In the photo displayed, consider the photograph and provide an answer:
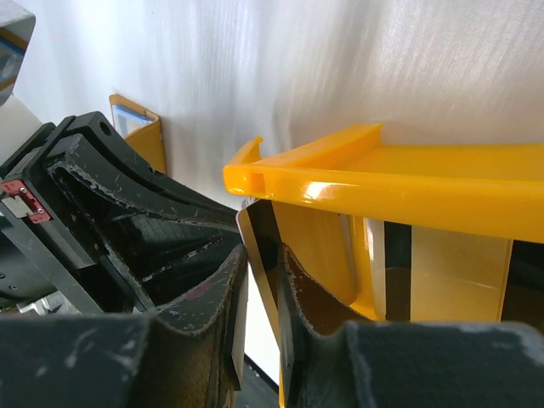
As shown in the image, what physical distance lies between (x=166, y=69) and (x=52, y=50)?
22.5 cm

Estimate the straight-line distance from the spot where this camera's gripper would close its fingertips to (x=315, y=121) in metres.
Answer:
0.073

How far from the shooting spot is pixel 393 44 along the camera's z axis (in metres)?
0.133

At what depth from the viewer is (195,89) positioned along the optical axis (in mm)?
228

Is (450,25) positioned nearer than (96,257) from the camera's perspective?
Yes

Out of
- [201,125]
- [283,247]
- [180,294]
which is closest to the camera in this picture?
[283,247]

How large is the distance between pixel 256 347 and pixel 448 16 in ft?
0.948

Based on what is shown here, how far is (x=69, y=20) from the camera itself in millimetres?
314

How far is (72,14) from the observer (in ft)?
1.002

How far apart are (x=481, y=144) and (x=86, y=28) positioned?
0.333m

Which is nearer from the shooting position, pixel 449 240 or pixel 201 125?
pixel 449 240

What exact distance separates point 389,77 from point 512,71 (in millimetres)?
43

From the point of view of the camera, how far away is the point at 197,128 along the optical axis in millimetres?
243

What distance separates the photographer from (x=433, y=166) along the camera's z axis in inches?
4.45

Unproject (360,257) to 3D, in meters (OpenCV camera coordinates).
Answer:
(0.046, 0.026, 0.173)

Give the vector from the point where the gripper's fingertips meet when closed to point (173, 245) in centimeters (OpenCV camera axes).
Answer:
(-4.9, 0.0, 2.8)

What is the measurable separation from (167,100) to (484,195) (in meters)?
0.238

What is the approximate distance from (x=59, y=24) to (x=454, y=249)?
0.403 meters

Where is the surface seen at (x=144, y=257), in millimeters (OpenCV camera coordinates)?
(-67, 27, 176)

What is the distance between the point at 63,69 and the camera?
0.369 meters

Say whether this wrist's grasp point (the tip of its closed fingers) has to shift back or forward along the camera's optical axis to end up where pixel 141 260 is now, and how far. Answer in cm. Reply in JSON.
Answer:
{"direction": "forward", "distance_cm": 2.5}

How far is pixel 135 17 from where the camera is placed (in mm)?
242

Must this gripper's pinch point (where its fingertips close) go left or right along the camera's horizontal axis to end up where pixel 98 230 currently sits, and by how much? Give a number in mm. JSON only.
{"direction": "left", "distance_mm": 74}

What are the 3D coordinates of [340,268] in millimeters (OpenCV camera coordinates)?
(36, 32, 174)

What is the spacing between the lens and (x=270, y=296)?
0.455ft

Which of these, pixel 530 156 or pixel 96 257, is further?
pixel 96 257

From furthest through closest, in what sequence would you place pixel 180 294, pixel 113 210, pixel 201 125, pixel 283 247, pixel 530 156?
pixel 201 125
pixel 180 294
pixel 113 210
pixel 283 247
pixel 530 156
